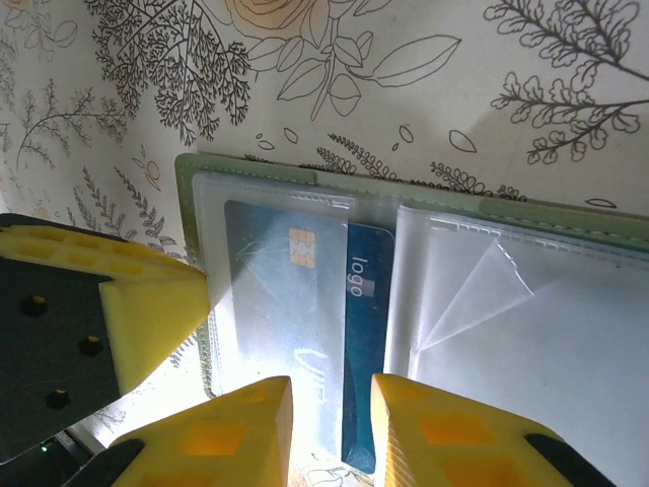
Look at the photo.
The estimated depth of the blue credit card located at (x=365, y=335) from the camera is 11.1 cm.
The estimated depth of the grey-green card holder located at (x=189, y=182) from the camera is 14.3 cm.
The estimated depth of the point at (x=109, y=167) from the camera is 17.3 cm.
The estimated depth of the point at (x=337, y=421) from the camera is 12.8 cm.
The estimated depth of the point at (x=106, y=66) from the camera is 15.0 cm.
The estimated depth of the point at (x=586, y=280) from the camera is 7.5 cm.
